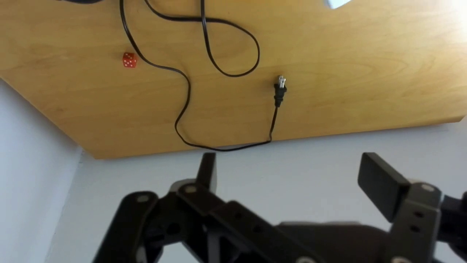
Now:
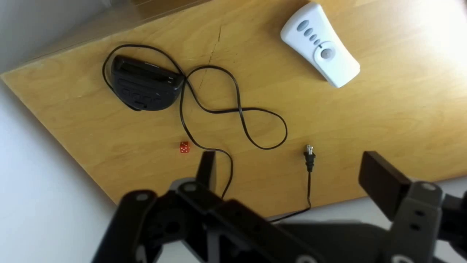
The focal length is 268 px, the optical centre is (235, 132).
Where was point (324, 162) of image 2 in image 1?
[294, 96]
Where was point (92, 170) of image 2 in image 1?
[7, 75]
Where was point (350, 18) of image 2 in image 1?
out of view
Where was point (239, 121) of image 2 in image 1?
[202, 36]
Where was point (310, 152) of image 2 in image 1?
[281, 85]
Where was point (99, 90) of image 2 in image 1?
out of view
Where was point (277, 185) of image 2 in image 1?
[239, 115]
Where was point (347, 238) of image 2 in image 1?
on the gripper
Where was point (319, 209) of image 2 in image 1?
[280, 143]
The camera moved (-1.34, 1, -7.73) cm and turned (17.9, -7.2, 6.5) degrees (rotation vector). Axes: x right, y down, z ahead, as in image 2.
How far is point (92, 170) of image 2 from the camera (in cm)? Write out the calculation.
In image 1: (7, 75)
Lens distortion: small
With the camera's turn undone = (7, 75) rotated by (-17.9, 7.2, -6.5) degrees = (60, 183)
Shift in x = 60 - 92 = -32 px
Pixels from centre = 60 - 235 = -175 px
Depth = (focal length * move right - pixels from centre * move ahead) / shift = (268 * (-1.34) - (-175) * (-7.73)) / (-32) = (-359.12 - 1352.75) / (-32) = -1711.87 / (-32) = 53.5 cm
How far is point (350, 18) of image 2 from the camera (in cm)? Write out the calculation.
In image 1: out of view, so can't triangulate
Estimated depth ≈ 37.2 cm
